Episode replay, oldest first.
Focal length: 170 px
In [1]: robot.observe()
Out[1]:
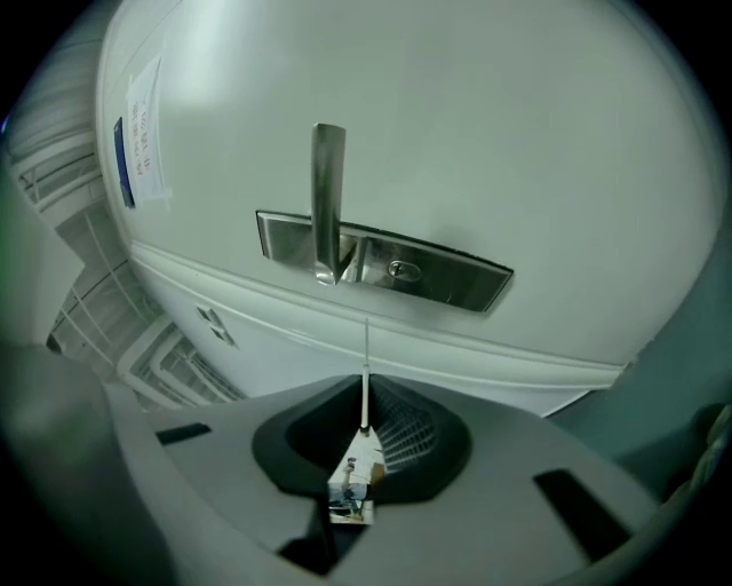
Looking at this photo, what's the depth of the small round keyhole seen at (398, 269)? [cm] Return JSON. {"value_cm": 19.6}
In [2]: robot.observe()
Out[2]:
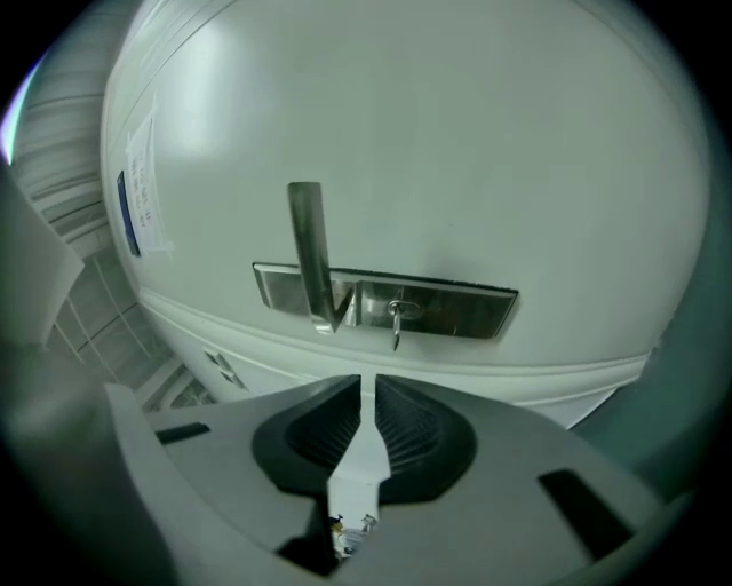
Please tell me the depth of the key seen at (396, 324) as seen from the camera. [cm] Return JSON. {"value_cm": 20.0}
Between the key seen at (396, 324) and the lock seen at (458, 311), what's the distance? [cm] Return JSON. {"value_cm": 7.3}
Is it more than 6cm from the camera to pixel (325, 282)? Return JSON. {"value": true}
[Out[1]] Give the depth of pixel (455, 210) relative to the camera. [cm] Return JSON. {"value_cm": 15.2}
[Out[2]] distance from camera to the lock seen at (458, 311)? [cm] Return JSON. {"value_cm": 17.9}
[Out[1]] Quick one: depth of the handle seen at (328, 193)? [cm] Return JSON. {"value_cm": 10.4}
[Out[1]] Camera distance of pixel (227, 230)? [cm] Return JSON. {"value_cm": 23.0}
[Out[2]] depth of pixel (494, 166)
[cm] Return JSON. {"value_cm": 11.4}
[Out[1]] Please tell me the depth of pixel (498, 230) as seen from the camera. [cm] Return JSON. {"value_cm": 15.2}
